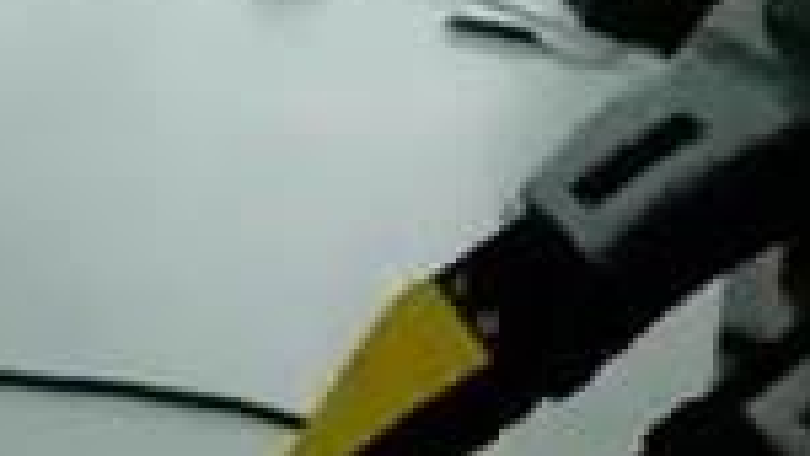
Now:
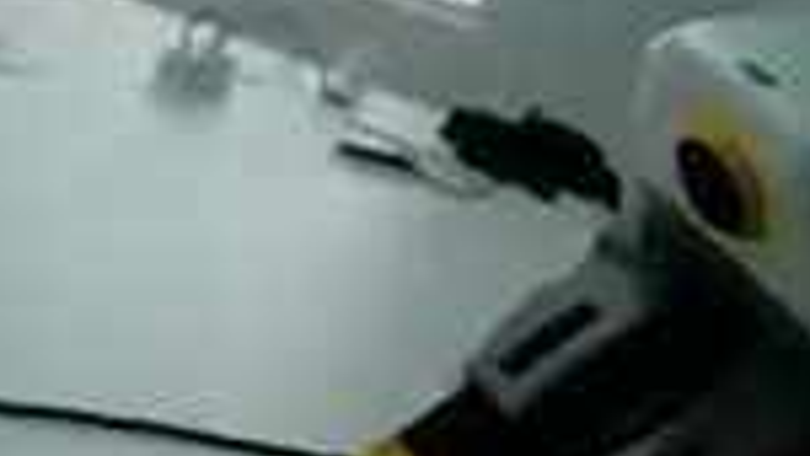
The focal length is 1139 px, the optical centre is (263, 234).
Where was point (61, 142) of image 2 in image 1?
[145, 41]
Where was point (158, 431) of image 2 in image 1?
[232, 379]
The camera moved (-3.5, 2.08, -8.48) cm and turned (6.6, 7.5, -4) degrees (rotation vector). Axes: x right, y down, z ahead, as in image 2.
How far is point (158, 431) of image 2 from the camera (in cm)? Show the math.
Match in image 1: (232, 379)
Lens distortion: small
With the camera's turn undone = (232, 379) rotated by (-6.6, -7.5, 4) degrees = (64, 510)
Disparity in x = 64 - 158 = -94 px
Pixels from centre = 64 - 263 = -199 px
Depth = (focal length * move right - pixels from centre * move ahead) / disparity = (1139 * (-3.5) - (-199) * (-8.48)) / (-94) = (-3986.5 - 1687.52) / (-94) = -5674.02 / (-94) = 60.4 cm
